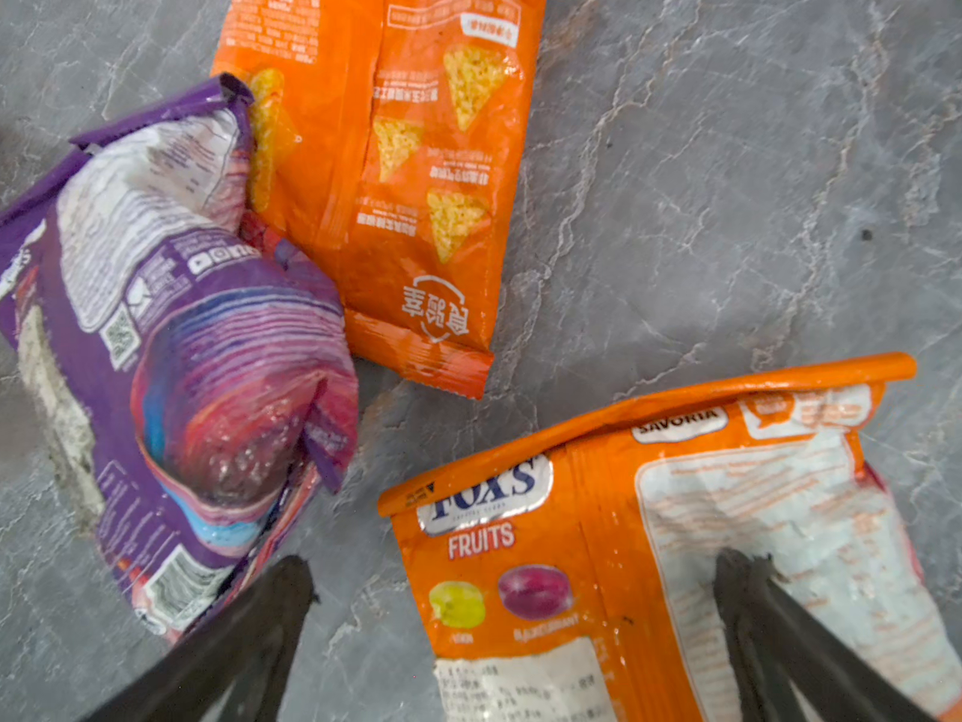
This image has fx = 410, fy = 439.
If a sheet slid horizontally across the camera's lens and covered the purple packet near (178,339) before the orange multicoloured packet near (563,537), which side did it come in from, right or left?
left
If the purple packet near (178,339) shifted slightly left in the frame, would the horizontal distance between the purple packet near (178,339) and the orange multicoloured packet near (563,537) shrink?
no
